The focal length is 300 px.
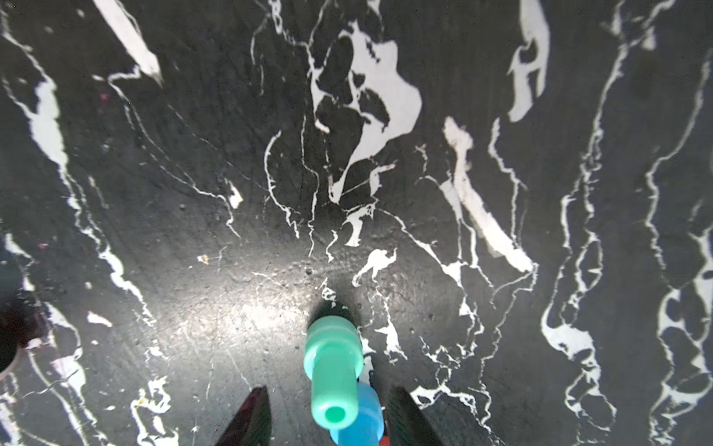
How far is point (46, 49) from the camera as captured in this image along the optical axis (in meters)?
0.098

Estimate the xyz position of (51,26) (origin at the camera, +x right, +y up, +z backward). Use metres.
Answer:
(-0.105, 0.063, -0.096)

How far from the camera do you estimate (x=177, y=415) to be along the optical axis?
149mm

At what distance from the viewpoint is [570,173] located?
0.129 metres

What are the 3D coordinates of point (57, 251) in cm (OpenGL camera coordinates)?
(-12.8, -1.1, -11.8)

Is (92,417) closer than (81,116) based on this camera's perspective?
No

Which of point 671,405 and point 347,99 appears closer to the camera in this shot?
point 347,99

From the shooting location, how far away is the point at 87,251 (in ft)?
0.392

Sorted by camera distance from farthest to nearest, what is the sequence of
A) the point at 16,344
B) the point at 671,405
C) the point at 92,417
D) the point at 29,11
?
the point at 671,405, the point at 92,417, the point at 16,344, the point at 29,11

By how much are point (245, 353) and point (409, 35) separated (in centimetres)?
14.3

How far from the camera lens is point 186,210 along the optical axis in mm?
119

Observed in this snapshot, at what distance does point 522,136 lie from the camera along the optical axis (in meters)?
0.123

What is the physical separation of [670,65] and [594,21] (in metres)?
0.034

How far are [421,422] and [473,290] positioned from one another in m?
0.075

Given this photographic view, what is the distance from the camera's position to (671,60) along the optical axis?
0.120 m

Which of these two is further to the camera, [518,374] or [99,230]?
[518,374]

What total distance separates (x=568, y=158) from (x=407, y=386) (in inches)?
4.73

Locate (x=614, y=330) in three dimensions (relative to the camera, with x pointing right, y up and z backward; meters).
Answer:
(0.123, -0.048, -0.155)

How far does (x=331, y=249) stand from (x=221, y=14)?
0.293ft

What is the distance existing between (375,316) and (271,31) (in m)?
0.116

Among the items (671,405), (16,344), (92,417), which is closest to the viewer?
(16,344)

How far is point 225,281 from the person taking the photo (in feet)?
0.424

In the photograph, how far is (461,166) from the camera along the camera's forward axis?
4.87 inches
